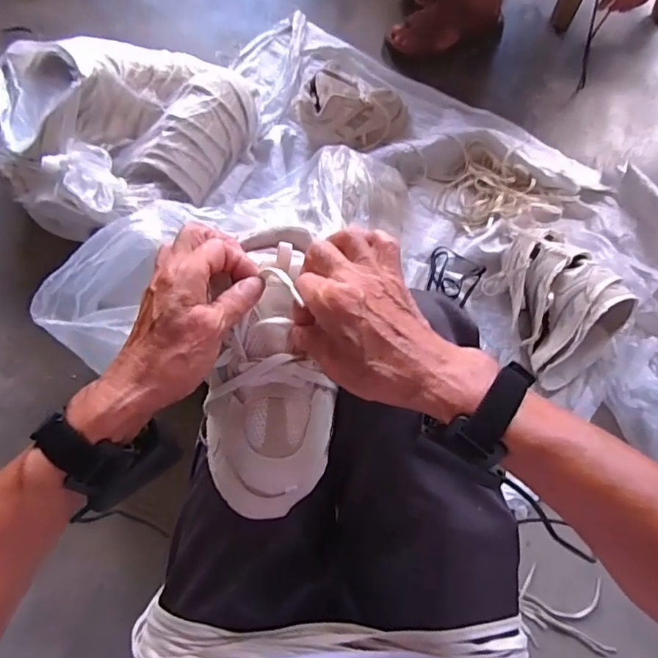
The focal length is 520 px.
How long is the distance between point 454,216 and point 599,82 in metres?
0.52

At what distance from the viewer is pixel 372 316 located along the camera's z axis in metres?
0.34

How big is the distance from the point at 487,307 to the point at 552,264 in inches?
5.92

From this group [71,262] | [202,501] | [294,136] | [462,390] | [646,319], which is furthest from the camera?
[294,136]

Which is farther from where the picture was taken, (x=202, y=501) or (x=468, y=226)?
(x=468, y=226)

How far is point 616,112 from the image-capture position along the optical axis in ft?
3.84

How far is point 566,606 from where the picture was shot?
0.84 meters

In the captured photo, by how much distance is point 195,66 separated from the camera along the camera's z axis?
3.290 feet

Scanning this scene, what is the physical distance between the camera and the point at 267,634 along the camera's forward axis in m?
0.40

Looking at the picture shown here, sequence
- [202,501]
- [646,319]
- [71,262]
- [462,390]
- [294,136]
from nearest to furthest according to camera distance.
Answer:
[462,390]
[202,501]
[71,262]
[646,319]
[294,136]

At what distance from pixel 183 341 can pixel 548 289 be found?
2.410ft

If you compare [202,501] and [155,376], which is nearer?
[155,376]

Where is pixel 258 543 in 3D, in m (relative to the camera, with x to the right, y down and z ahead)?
(-0.057, 0.174, 0.422)

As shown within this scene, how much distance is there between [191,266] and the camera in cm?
35.0

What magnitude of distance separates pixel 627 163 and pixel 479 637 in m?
1.05

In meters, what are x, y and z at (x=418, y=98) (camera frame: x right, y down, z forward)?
(0.192, -0.496, 1.122)

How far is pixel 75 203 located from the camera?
2.888 feet

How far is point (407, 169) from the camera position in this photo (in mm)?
1080

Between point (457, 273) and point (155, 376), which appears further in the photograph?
point (457, 273)

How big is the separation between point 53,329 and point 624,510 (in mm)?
765

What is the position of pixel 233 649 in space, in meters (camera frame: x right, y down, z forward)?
(-0.073, 0.245, 0.399)

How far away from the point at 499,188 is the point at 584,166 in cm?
19.7

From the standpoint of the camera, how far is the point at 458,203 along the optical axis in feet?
3.49
